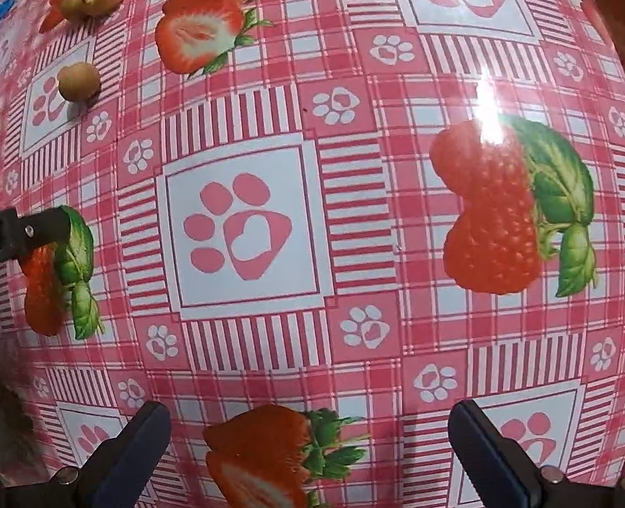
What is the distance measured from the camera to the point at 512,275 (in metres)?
0.11

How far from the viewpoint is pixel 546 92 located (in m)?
0.10

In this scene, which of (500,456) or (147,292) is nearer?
(500,456)

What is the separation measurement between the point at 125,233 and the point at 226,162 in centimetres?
6.0

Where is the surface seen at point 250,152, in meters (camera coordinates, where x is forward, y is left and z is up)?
(0.125, 0.024, 0.040)

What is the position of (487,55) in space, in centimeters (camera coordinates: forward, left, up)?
(10.2, -6.9, 8.3)

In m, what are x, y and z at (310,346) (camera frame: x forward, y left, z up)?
(0.124, 0.001, -0.036)

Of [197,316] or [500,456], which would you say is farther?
[197,316]

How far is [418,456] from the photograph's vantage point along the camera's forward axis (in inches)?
4.64

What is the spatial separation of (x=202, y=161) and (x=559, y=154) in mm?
142

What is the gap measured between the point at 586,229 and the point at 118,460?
0.578 feet

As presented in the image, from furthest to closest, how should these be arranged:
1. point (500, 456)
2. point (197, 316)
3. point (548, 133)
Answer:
point (197, 316)
point (548, 133)
point (500, 456)

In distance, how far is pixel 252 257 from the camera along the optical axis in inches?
5.01

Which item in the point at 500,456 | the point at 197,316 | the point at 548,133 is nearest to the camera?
the point at 500,456

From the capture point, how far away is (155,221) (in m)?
0.14

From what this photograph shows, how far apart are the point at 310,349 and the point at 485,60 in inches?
5.40

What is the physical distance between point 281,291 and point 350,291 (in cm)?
2.6

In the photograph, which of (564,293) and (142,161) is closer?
(564,293)

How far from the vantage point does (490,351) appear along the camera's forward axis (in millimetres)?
110

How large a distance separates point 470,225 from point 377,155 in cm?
4.2

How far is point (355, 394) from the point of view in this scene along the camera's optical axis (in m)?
0.12

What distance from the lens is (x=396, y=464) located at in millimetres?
120

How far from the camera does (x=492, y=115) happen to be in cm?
10.4
